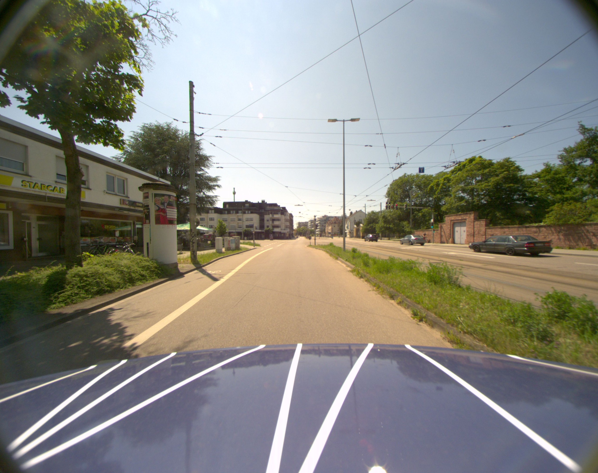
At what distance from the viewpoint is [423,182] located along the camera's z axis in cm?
4033

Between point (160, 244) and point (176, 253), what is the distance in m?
0.95

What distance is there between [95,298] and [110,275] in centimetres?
108

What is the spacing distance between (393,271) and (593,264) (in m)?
12.2

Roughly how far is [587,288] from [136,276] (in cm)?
1429

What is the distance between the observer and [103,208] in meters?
14.1

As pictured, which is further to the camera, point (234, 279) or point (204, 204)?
point (204, 204)

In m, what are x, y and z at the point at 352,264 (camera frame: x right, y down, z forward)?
(2.59, 1.29, 10.42)

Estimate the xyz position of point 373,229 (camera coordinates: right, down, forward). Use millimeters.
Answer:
(23289, -2808, 66535)

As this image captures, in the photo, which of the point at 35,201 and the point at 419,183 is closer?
the point at 35,201

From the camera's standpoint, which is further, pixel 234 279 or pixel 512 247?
pixel 512 247

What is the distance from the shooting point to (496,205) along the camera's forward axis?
93.8 feet

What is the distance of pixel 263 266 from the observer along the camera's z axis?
1205 cm

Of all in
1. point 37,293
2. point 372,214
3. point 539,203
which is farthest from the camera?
point 372,214

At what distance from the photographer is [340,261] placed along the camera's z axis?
12095mm

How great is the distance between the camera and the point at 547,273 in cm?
877

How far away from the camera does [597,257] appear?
39.6ft

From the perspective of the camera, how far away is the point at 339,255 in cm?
1486

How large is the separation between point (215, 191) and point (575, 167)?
5229cm

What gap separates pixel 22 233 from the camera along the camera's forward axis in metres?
11.5

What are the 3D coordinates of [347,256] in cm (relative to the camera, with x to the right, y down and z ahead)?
(316, 115, 1418)

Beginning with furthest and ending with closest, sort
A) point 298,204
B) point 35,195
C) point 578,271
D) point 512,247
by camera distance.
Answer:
point 298,204 → point 512,247 → point 35,195 → point 578,271

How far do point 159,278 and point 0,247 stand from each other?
10194 millimetres
